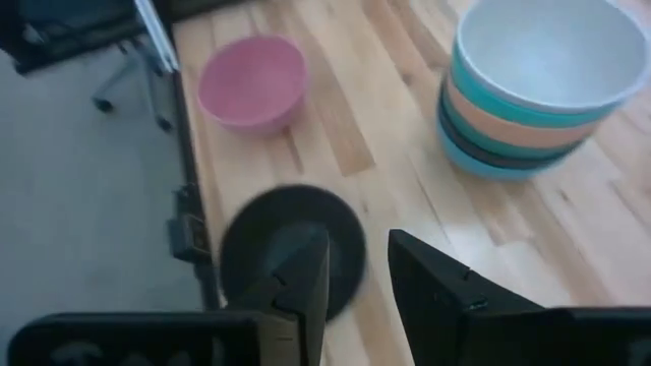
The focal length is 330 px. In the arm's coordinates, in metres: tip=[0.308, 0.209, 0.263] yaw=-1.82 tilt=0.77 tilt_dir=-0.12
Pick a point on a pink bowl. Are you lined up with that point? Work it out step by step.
Pink bowl: pixel (254, 76)
Spot straight below the gripper: (367, 300)
Gap right in the image ~ -0.150 m
Gap up in the image ~ 0.312 m
Image right, in the arm's axes = (cos(yaw), sin(yaw)) = (cos(-1.82), sin(-1.82)) = (-0.247, -0.969)
Image up, in the arm's axes = (-sin(yaw), cos(yaw)) = (0.969, -0.247)
Move = gap right * image right + gap up * image up = -0.150 * (-0.247, -0.969) + 0.312 * (0.969, -0.247) = (0.339, 0.068) m
New position = tip + move = (0.308, 0.209) + (0.339, 0.068) = (0.647, 0.277) m
Length of the move = sqrt(0.339**2 + 0.068**2) = 0.346 m
Lined up (within 0.02 m)? 0.346 >= 0.02, so no
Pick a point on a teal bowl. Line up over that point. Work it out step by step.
Teal bowl: pixel (534, 118)
Spot straight below the gripper: (367, 300)
Gap right in the image ~ 0.143 m
Gap up in the image ~ 0.128 m
Image right, in the arm's axes = (cos(yaw), sin(yaw)) = (cos(-1.82), sin(-1.82)) = (-0.247, -0.969)
Image up, in the arm's axes = (-sin(yaw), cos(yaw)) = (0.969, -0.247)
Move = gap right * image right + gap up * image up = 0.143 * (-0.247, -0.969) + 0.128 * (0.969, -0.247) = (0.089, -0.170) m
New position = tip + move = (0.308, 0.209) + (0.089, -0.170) = (0.397, 0.039) m
Length of the move = sqrt(0.089**2 + (-0.170)**2) = 0.192 m
Already lined up (within 0.02 m)? 0.192 >= 0.02, so no
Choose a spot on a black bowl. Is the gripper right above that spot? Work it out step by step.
Black bowl: pixel (290, 214)
Spot straight below the gripper: (367, 300)
Gap right in the image ~ -0.082 m
Gap up in the image ~ 0.093 m
Image right, in the arm's axes = (cos(yaw), sin(yaw)) = (cos(-1.82), sin(-1.82)) = (-0.247, -0.969)
Image up, in the arm's axes = (-sin(yaw), cos(yaw)) = (0.969, -0.247)
Move = gap right * image right + gap up * image up = -0.082 * (-0.247, -0.969) + 0.093 * (0.969, -0.247) = (0.110, 0.056) m
New position = tip + move = (0.308, 0.209) + (0.110, 0.056) = (0.418, 0.265) m
Length of the move = sqrt(0.110**2 + 0.056**2) = 0.123 m
Lined up (within 0.02 m)? 0.123 >= 0.02, so no
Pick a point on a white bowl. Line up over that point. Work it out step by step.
White bowl: pixel (554, 52)
Spot straight below the gripper: (367, 300)
Gap right in the image ~ 0.196 m
Gap up in the image ~ 0.221 m
Image right, in the arm's axes = (cos(yaw), sin(yaw)) = (cos(-1.82), sin(-1.82)) = (-0.247, -0.969)
Image up, in the arm's axes = (-sin(yaw), cos(yaw)) = (0.969, -0.247)
Move = gap right * image right + gap up * image up = 0.196 * (-0.247, -0.969) + 0.221 * (0.969, -0.247) = (0.166, -0.245) m
New position = tip + move = (0.308, 0.209) + (0.166, -0.245) = (0.474, -0.036) m
Length of the move = sqrt(0.166**2 + (-0.245)**2) = 0.296 m
Already lined up (within 0.02 m)? 0.296 >= 0.02, so no
